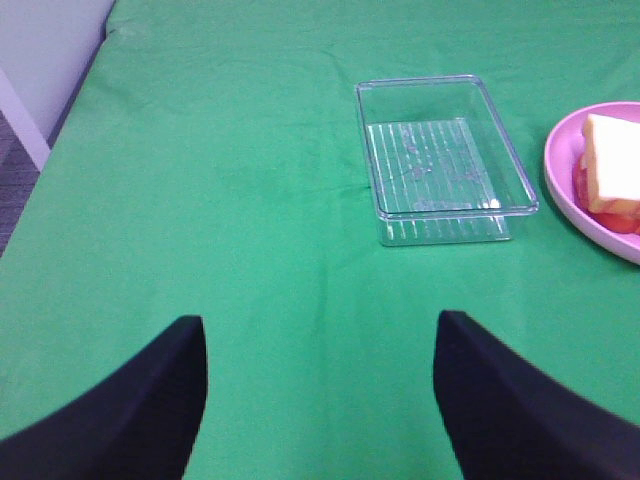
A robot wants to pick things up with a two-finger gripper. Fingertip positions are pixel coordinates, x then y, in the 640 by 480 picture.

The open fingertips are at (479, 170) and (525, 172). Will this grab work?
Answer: Yes

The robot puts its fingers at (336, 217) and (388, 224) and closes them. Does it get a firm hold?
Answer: No

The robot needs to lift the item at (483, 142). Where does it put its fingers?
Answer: [[341, 164], [388, 167]]

